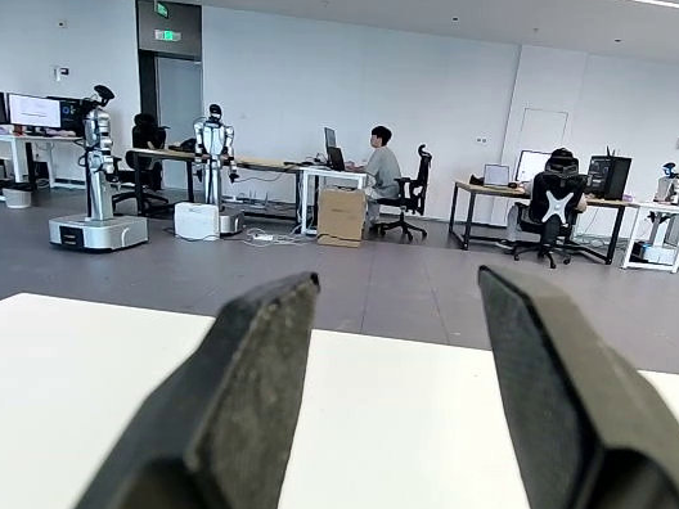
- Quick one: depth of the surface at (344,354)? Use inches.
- Roughly 18.8 inches.
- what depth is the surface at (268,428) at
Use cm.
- It's 7.0 centimetres away.
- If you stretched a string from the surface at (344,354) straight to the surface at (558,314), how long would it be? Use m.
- 0.430 metres
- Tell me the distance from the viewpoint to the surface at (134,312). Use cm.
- 54.4 centimetres from the camera.
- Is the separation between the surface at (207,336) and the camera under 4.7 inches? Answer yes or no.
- yes
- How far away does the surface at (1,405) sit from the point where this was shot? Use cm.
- I'd estimate 36.2 centimetres.
